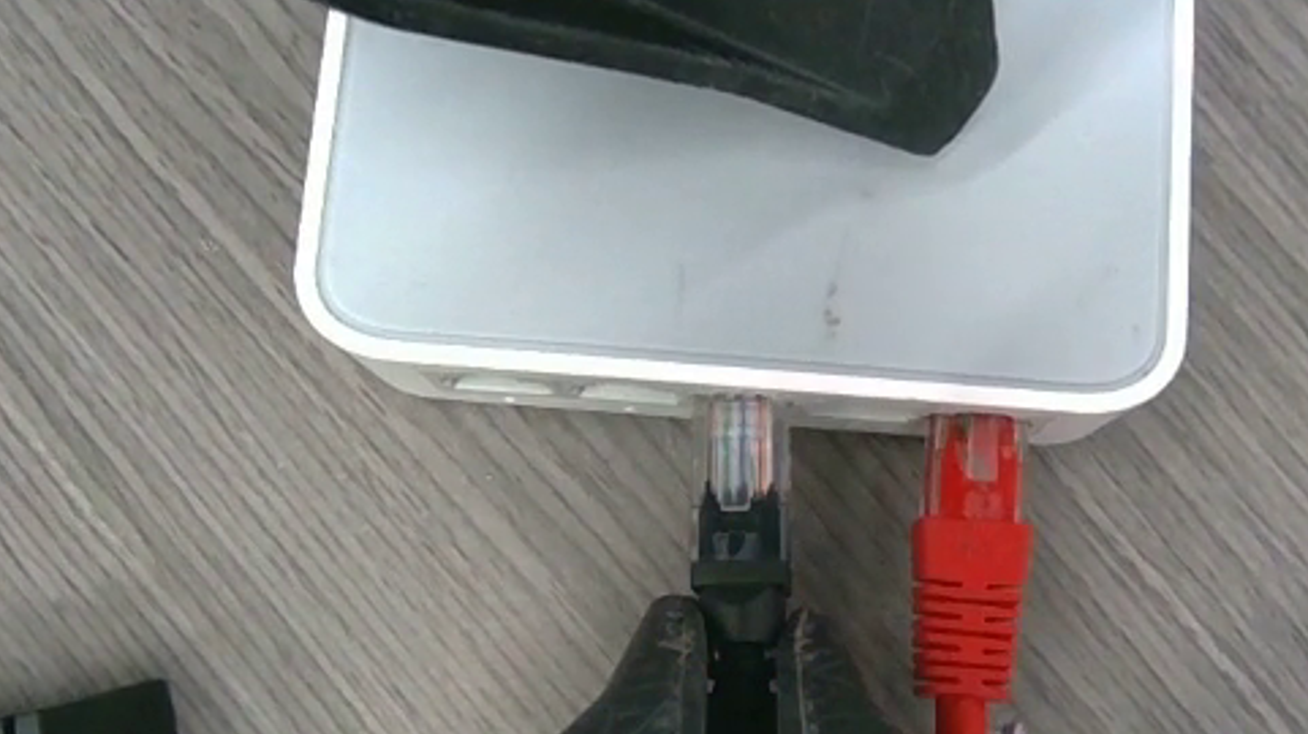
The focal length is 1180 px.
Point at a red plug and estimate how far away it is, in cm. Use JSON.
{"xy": [969, 536], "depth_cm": 13.5}
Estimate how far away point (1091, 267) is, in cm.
13.3
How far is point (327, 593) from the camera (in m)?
0.157
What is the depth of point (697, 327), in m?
0.131
